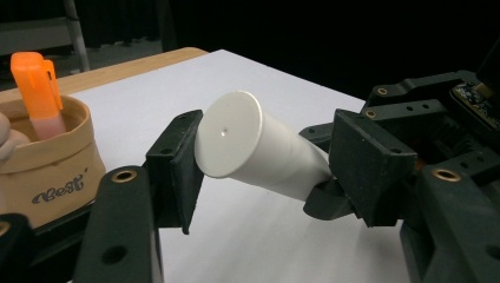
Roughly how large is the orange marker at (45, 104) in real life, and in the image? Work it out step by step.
Physical size ≈ 5.4 cm
Edge pixels: (26, 52), (57, 134)
Size in pixels = √((57 − 26)² + (134 − 52)²) = 88 px
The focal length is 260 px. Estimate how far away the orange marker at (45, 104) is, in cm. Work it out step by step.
Distance = focal length × physical size ÷ size in pixels = 260 × 5.4 ÷ 88 = 16.0 cm
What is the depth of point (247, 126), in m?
0.08
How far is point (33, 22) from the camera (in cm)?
138.7
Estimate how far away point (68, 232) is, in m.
0.07
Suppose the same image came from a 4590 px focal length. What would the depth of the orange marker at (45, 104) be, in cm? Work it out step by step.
Distance = focal length × physical size ÷ size in pixels = 4590 × 5.4 ÷ 88 = 281.7 cm
